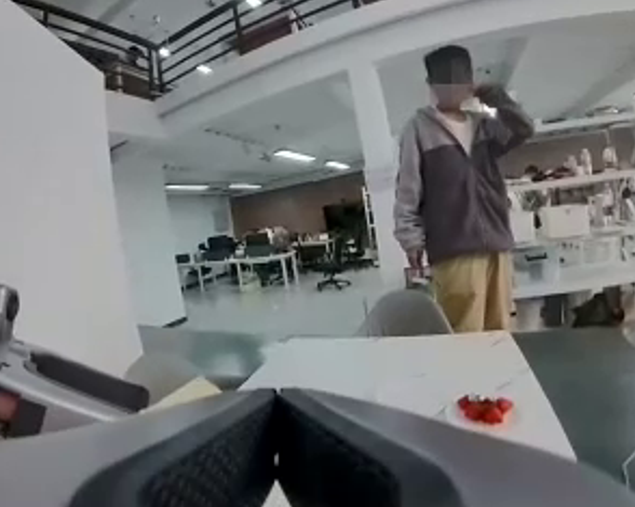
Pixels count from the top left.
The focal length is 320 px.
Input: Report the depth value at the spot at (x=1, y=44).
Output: About 717mm.
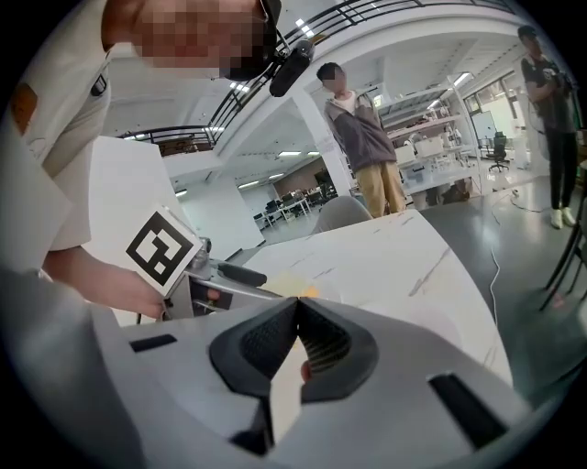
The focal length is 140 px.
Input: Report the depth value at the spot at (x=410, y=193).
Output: About 1692mm.
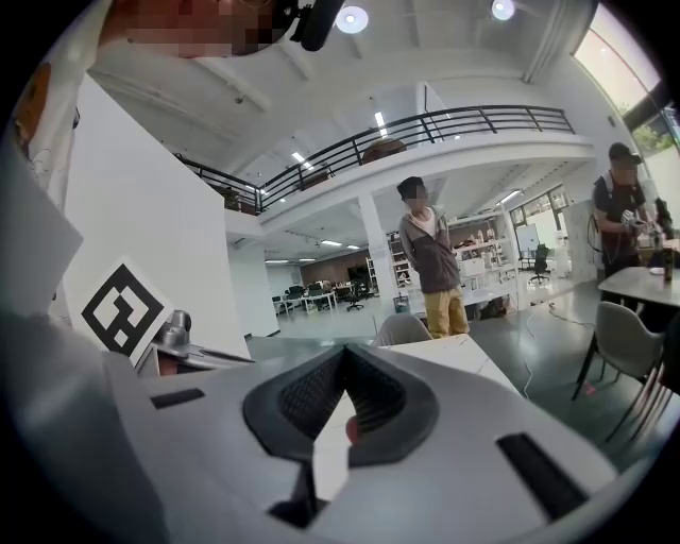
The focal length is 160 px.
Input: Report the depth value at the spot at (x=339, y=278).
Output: About 5680mm.
